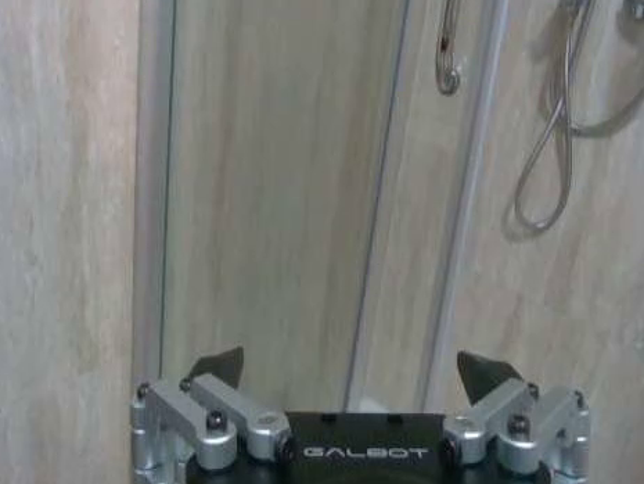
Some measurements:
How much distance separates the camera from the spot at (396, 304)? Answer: 139.7cm
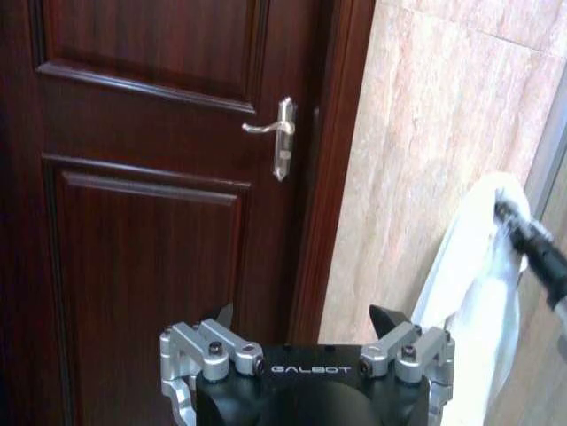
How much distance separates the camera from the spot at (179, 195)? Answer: 74.5cm
